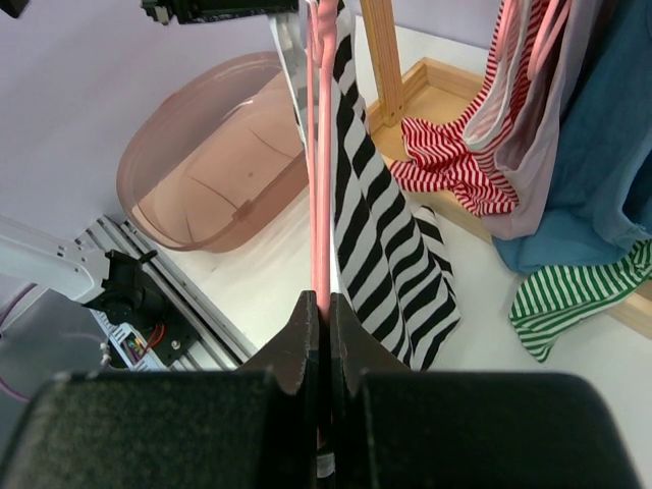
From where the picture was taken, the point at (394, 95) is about 0.693 m away.
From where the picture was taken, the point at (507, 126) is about 0.366 m away.
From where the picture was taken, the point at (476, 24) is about 0.755 m away.
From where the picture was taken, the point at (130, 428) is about 0.031 m away.
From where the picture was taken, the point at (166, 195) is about 0.790 m away.
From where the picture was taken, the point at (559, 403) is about 0.032 m away.
